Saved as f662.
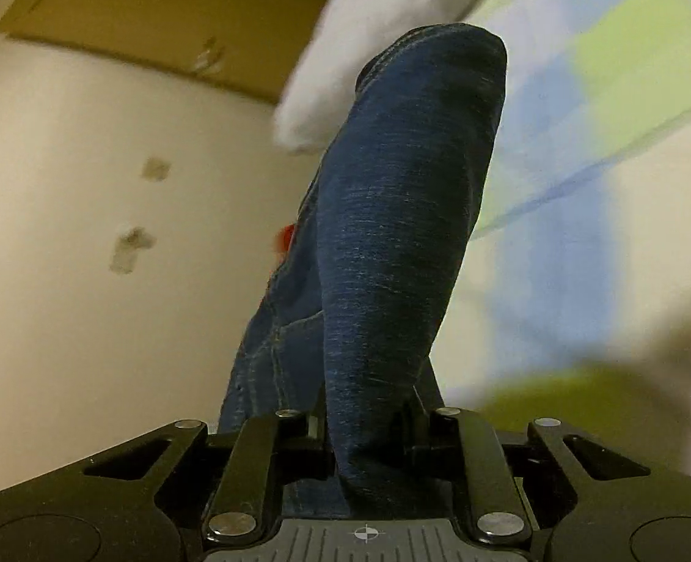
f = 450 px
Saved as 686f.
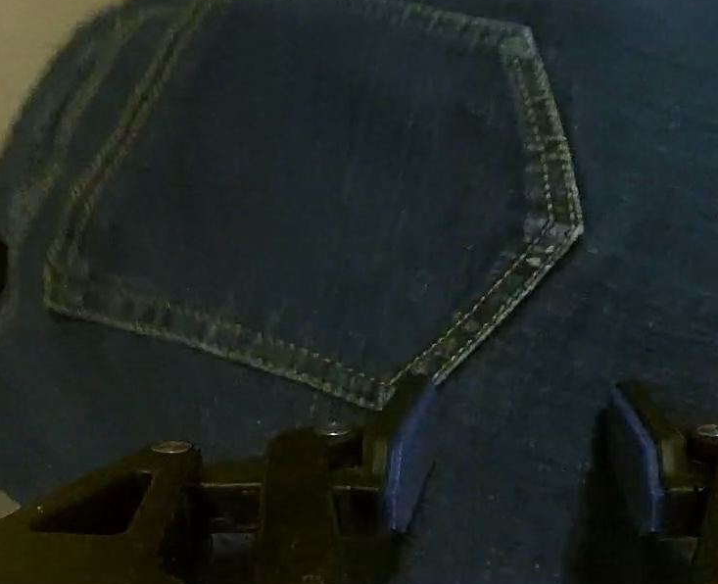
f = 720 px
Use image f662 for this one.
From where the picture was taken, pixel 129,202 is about 5.0 ft away.
